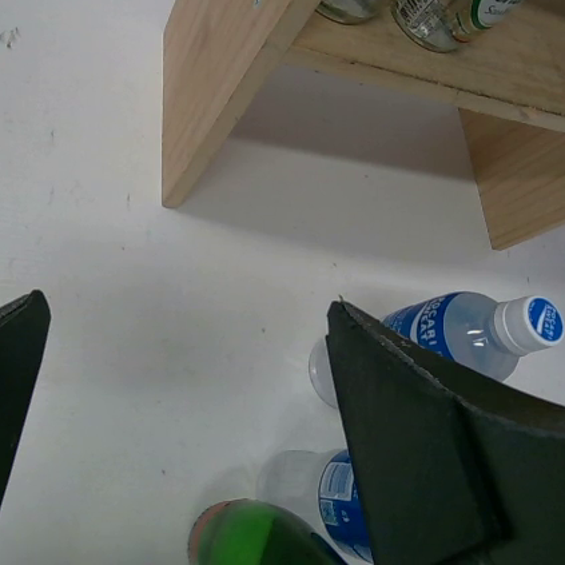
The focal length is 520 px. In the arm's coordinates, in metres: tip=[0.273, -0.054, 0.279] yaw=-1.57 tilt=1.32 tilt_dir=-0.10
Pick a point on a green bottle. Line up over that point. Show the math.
Green bottle: pixel (237, 532)
Where the gripper would land: (71, 412)
Error right in the picture ≈ 0.099 m
Error up in the picture ≈ -0.073 m
Picture right, in the arm's axes = (cos(yaw), sin(yaw)) = (cos(-1.57), sin(-1.57)) = (0.001, -1.000)
Picture up, in the arm's axes = (-sin(yaw), cos(yaw)) = (1.000, 0.001)
Move = error right × picture right + error up × picture up = 0.099 × (0.001, -1.000) + (-0.073) × (1.000, 0.001) = (-0.073, -0.099) m
Target = tip + move = (0.273, -0.054) + (-0.073, -0.099) = (0.200, -0.153) m
Length of the move = √((-0.073)² + (-0.099)²) = 0.123 m
Lined up before the move (within 0.02 m)? 0.123 ≥ 0.02, so no
